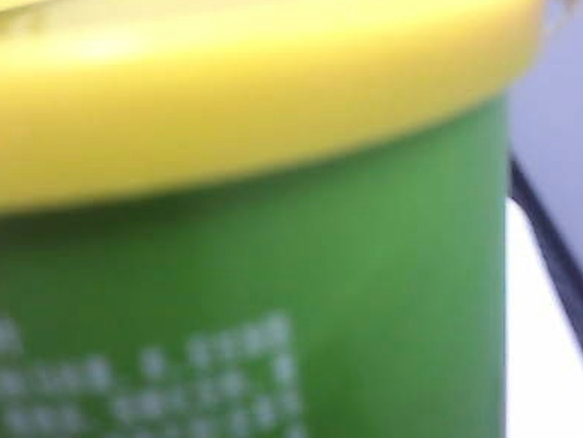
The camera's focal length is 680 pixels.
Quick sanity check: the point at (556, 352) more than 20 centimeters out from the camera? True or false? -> true
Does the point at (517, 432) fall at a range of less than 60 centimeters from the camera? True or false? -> true
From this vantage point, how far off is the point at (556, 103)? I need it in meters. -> approximately 1.160 meters
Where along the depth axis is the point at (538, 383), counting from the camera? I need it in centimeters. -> approximately 44.5 centimeters
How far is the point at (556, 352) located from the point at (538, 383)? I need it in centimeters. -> approximately 2.7 centimeters
